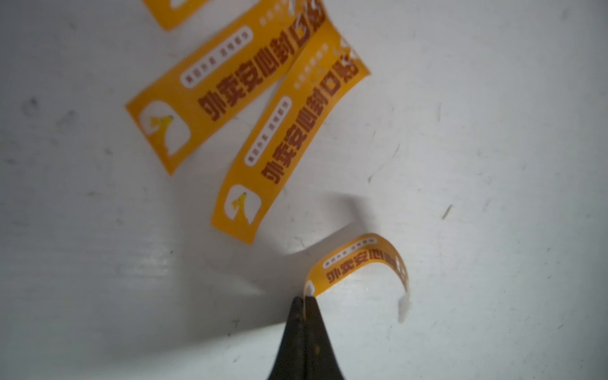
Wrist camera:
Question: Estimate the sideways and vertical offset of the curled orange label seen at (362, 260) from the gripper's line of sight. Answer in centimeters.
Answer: right: 2.7 centimetres and up: 1.5 centimetres

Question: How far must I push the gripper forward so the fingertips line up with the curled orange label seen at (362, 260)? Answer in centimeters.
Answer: approximately 1.1 centimetres

